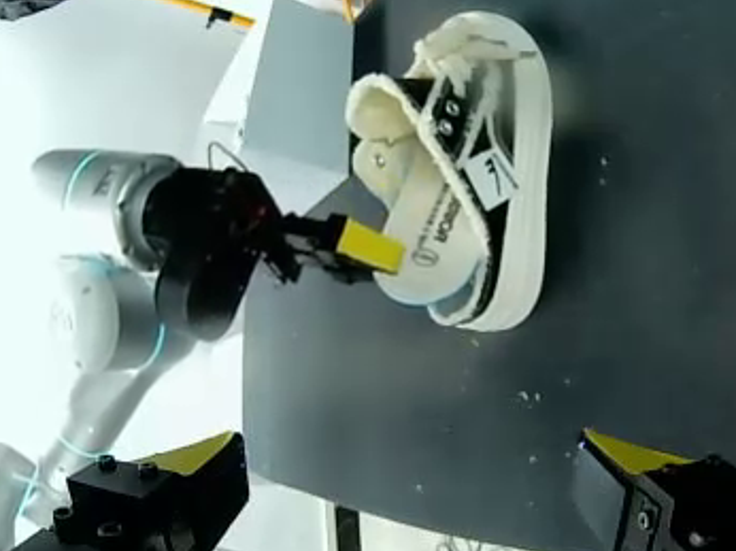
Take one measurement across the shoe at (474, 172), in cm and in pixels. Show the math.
True span ≈ 13.2 cm
Opposite edges: (354, 172), (545, 172)
Span in pixels = 545 - 354 = 191 px
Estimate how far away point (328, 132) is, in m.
0.534
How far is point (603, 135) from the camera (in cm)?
26.6
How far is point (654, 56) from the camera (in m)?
0.235
